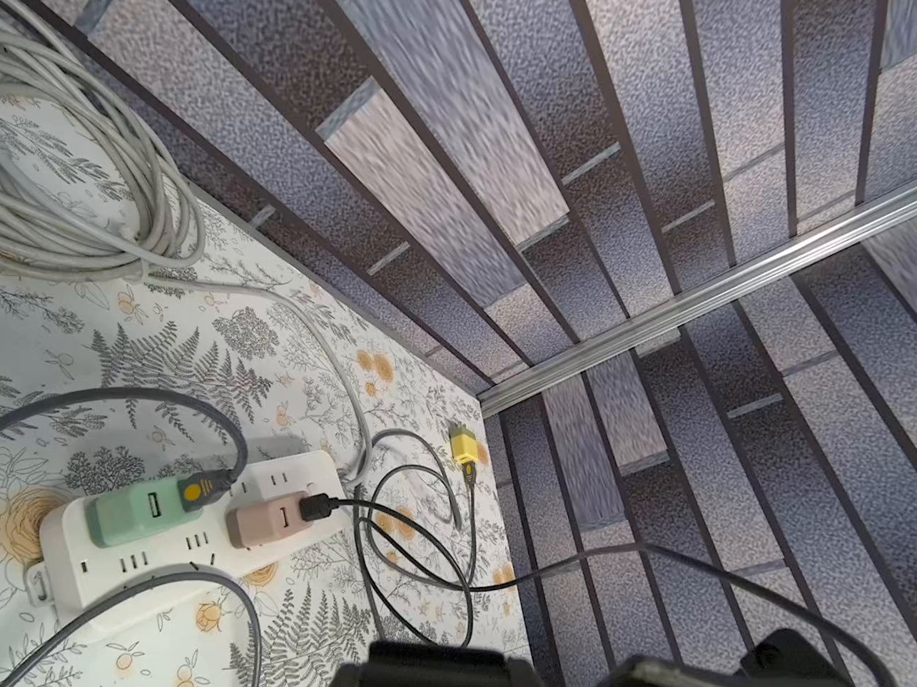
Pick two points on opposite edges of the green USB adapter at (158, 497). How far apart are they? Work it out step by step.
True size ≈ 2.6 cm
Edge pixels: (154, 480), (167, 529)
Size in the image = √((167 − 154)² + (529 − 480)²) = 51 px
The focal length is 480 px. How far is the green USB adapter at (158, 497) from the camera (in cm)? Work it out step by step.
Distance = focal length × true size / size in the image = 480 × 2.6 / 51 = 24.5 cm
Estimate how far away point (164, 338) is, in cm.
39.0
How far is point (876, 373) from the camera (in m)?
0.642
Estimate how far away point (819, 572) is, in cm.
61.1
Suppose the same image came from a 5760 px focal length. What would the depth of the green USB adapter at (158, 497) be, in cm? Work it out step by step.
Distance = focal length × true size / size in the image = 5760 × 2.6 / 51 = 293.6 cm
